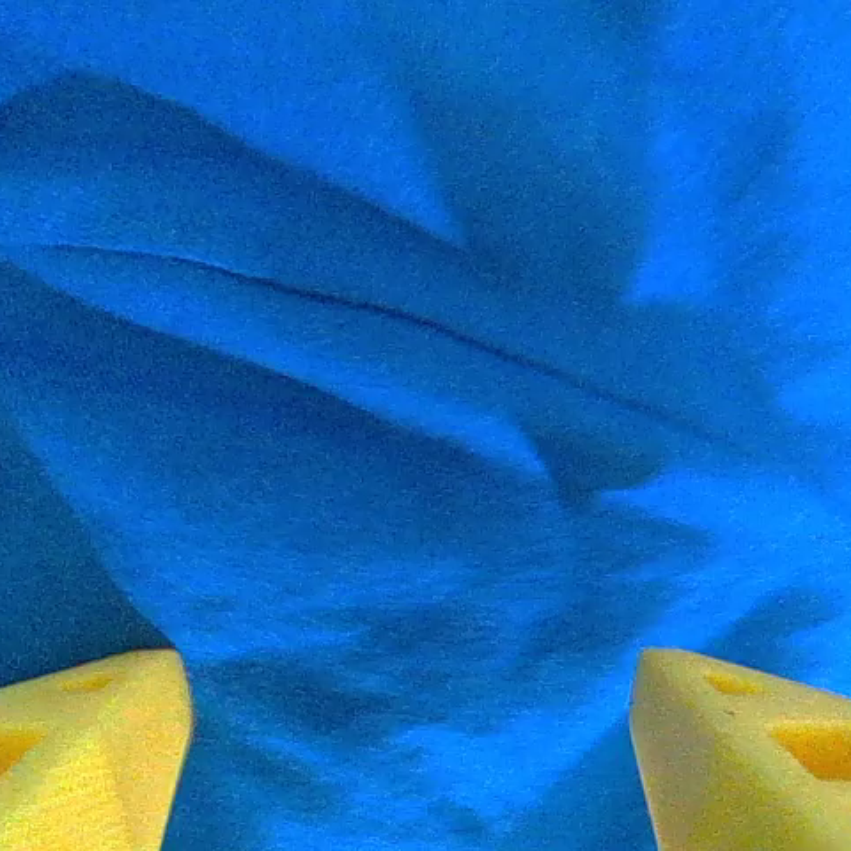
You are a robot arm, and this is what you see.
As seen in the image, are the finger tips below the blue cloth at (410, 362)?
yes
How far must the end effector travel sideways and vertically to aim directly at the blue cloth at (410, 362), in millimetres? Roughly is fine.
0 millimeters right, 42 millimeters up
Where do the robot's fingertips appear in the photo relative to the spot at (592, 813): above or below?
above
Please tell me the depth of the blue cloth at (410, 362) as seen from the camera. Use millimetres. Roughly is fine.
86 millimeters
